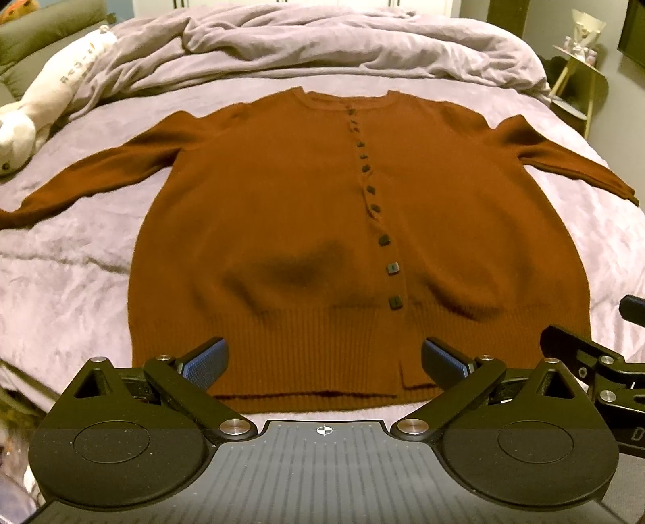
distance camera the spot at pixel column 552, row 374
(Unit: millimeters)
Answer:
71 millimeters
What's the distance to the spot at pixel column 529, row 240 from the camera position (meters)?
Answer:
0.271 meters
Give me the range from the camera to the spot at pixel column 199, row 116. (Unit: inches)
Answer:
18.4 inches
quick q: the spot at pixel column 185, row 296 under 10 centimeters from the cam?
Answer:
no
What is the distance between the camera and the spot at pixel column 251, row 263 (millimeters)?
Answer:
249 millimeters
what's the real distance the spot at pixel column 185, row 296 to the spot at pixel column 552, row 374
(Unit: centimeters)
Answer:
25.4 centimeters
